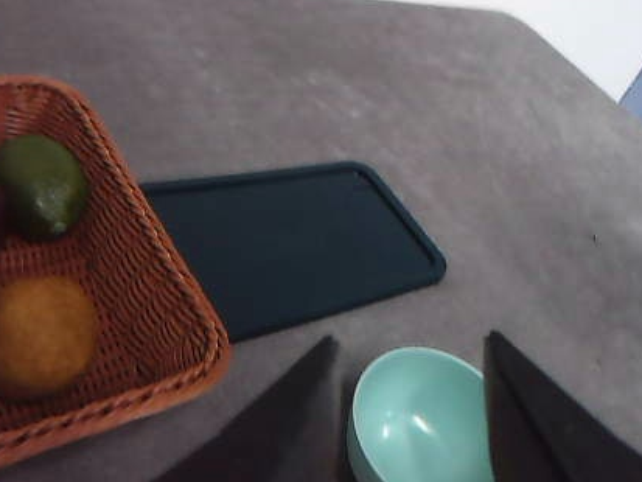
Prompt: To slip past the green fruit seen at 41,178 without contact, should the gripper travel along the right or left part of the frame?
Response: right

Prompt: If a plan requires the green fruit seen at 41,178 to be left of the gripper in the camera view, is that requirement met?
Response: yes

